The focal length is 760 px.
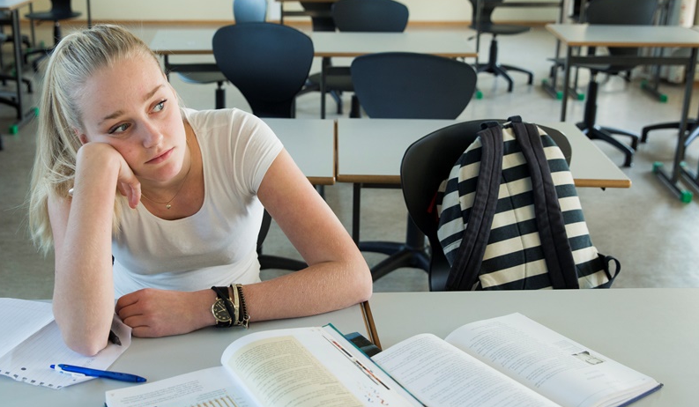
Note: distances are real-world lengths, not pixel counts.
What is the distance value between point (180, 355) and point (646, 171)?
391 centimetres

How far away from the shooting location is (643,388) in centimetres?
115

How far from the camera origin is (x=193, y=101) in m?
5.98

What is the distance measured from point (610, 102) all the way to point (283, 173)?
16.7 ft

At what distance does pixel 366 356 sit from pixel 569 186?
3.20 feet

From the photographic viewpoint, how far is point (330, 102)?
19.4 ft

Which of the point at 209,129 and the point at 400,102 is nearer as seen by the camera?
the point at 209,129

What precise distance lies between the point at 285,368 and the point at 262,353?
2.4 inches

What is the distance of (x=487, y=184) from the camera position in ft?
6.18

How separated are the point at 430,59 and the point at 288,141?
33.9 inches

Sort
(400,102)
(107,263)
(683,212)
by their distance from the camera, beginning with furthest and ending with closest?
(683,212), (400,102), (107,263)

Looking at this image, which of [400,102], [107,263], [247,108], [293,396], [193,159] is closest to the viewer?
[293,396]

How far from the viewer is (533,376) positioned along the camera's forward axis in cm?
114

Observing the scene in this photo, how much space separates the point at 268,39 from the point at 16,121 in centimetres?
262

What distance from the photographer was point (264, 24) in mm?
3702

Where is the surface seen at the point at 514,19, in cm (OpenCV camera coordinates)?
(196, -219, 926)

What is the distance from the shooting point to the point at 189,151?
1.58 m

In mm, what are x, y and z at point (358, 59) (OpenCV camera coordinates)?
(36, -615, 3266)

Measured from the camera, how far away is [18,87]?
5.29 metres

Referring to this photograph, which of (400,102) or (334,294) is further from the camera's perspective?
(400,102)

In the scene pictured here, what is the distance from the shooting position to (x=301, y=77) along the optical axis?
12.3 ft

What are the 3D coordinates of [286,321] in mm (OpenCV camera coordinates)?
(-112, 212, 1347)

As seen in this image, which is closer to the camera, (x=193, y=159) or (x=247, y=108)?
(x=193, y=159)
